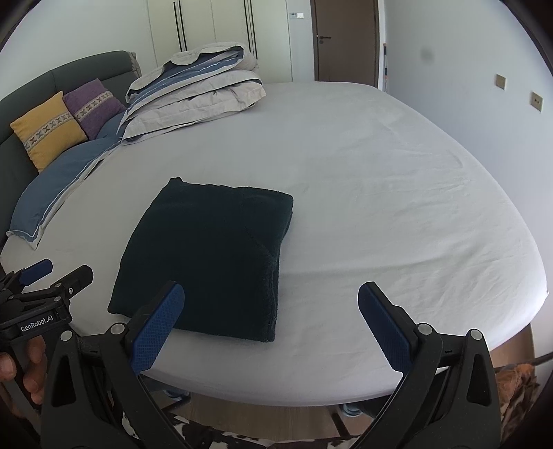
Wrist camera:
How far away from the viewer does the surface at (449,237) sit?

0.281 m

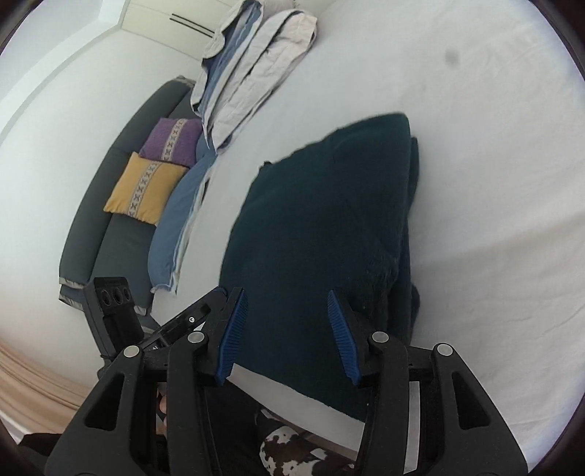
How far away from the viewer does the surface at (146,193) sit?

1.038 m

